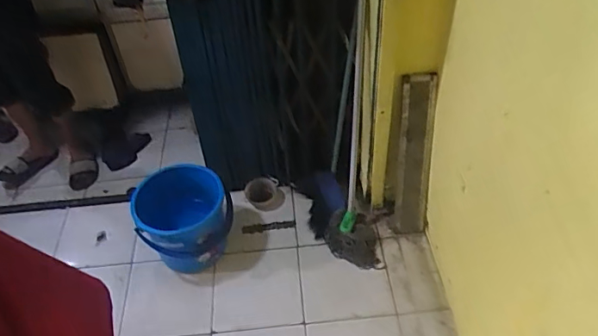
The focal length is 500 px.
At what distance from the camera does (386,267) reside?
166.6 cm

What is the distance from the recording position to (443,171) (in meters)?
1.609

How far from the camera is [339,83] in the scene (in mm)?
1590

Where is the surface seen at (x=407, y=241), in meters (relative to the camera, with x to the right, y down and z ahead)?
(0.372, 0.253, 1.713)

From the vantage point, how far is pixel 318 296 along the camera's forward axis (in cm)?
160.9

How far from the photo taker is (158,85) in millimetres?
2061

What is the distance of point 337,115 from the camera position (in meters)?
1.685

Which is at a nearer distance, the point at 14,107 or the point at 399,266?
the point at 399,266

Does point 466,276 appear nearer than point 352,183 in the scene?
Yes

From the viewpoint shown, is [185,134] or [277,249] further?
[185,134]

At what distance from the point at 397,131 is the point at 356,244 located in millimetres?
409

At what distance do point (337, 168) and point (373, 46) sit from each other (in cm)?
48.6

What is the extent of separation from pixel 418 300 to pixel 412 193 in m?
0.353

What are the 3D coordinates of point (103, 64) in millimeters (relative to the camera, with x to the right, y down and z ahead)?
(-760, -404, 1941)

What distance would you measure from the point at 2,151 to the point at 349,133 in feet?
4.877

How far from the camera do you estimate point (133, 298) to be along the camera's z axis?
166.0 centimetres

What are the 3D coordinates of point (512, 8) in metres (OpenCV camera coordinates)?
(0.491, -0.368, 1.148)

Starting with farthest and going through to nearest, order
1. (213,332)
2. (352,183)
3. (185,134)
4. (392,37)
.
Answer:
(185,134) > (352,183) > (213,332) > (392,37)

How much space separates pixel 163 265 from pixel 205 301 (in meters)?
0.189

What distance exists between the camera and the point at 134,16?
70.07 inches

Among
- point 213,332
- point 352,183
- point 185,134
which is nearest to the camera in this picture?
point 213,332

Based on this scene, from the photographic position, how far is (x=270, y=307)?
159.8 cm

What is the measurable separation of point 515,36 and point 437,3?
0.231 metres
